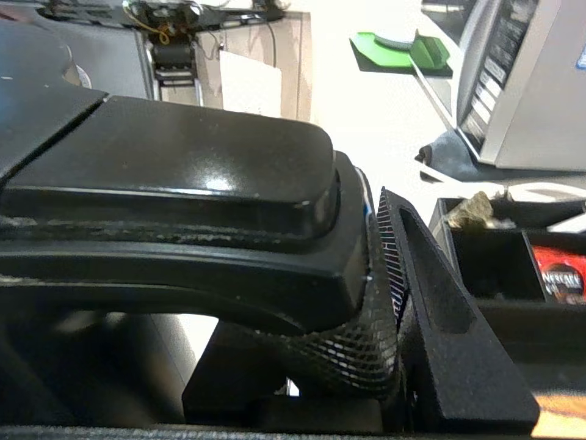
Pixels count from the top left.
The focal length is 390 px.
From the look of it, pixel [202, 47] is 134.7cm from the camera.
The actual distance between pixel [573, 26] and pixel [535, 223] is close to 26.7cm.
Between pixel [541, 278] and pixel [573, 26], the one closer to the camera is pixel [541, 278].
In the depth comparison of pixel [535, 223] and pixel [282, 211], the closer one is pixel [282, 211].
